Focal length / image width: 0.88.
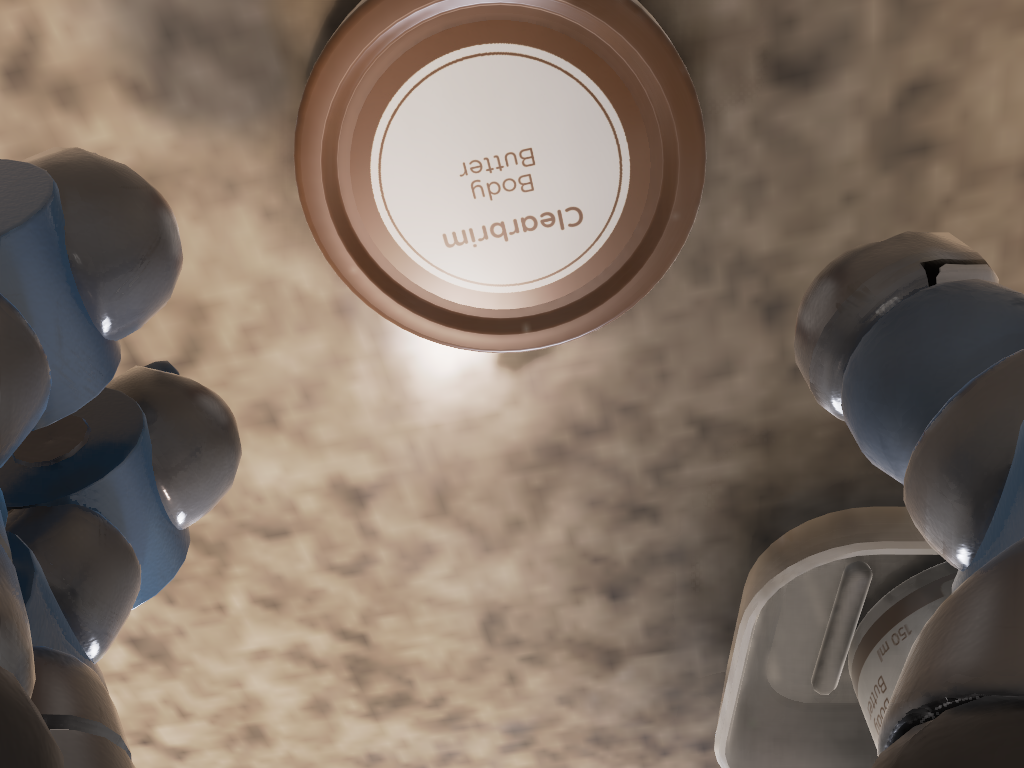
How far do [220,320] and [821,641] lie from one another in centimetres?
16.0

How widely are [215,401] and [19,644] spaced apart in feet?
0.20

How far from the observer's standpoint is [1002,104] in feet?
0.51

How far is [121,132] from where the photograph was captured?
15.7 centimetres

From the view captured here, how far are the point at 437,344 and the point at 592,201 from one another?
45 mm

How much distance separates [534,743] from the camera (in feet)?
0.83

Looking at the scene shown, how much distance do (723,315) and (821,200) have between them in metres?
0.03

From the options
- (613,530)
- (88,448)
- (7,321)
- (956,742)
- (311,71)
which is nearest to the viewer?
(956,742)

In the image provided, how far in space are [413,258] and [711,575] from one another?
0.362 ft

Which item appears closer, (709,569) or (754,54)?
(754,54)

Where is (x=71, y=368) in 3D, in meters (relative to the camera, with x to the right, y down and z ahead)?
(-0.046, -0.002, 0.093)

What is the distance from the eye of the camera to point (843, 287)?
0.334 ft

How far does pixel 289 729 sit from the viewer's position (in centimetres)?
25.0

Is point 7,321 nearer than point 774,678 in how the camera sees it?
Yes

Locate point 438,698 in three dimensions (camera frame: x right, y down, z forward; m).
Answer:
(-0.020, 0.085, 0.243)

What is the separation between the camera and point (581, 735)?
25.3 cm

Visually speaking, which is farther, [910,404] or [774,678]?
[774,678]

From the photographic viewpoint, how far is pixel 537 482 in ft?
0.66

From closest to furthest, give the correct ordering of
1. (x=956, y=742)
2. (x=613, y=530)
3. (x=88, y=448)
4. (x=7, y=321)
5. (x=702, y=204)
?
(x=956, y=742), (x=7, y=321), (x=88, y=448), (x=702, y=204), (x=613, y=530)

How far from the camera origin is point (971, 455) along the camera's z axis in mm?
83

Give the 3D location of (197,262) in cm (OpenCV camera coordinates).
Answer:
(-6.0, -2.3, 17.1)

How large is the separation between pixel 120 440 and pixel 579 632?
149 millimetres

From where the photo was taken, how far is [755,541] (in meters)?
0.21
